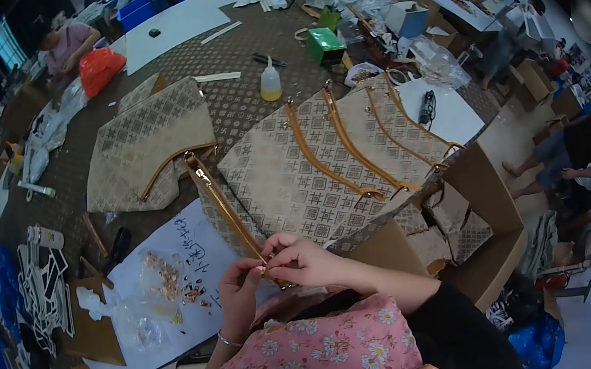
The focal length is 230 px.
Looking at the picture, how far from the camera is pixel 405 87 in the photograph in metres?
0.787

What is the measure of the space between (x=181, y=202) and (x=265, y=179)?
0.284 metres

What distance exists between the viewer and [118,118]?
1.375 ft

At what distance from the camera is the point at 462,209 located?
117.3cm

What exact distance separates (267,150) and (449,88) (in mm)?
865

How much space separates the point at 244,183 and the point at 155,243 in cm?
33.8

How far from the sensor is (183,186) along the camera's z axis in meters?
0.620

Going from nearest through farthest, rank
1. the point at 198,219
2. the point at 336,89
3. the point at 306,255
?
1. the point at 306,255
2. the point at 198,219
3. the point at 336,89

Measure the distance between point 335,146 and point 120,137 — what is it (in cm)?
53.8

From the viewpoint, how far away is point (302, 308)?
361 mm

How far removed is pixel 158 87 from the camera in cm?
60.1

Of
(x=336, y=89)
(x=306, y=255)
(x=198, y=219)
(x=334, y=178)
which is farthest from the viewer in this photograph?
(x=336, y=89)

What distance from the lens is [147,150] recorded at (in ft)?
1.697

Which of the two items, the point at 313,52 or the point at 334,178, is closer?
the point at 334,178

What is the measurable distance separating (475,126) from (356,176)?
30.78 inches

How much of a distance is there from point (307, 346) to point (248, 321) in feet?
0.442

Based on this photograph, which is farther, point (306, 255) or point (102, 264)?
point (102, 264)

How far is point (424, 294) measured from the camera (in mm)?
299

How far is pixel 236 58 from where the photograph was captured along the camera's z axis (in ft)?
2.744

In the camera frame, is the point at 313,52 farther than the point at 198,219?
Yes

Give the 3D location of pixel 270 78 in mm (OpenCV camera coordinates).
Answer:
(-77, -327, 651)

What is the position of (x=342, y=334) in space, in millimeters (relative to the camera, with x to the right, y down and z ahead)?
(49, 160, 205)

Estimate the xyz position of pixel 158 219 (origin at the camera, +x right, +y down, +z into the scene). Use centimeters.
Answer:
(-40.7, 9.7, 59.0)
